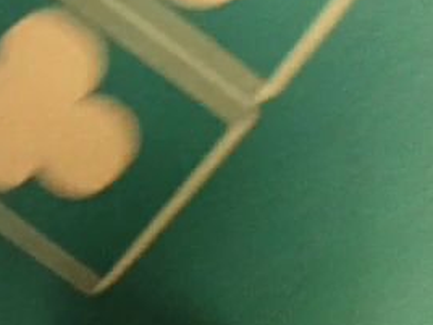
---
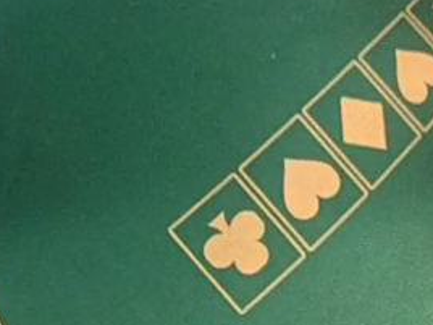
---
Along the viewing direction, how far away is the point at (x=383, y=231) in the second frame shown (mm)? 277
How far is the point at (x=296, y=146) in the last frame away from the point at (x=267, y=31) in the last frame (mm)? 63
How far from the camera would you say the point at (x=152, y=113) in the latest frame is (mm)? 272
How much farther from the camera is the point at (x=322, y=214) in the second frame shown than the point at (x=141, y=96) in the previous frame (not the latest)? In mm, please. 191
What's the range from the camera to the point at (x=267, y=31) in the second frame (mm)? 286
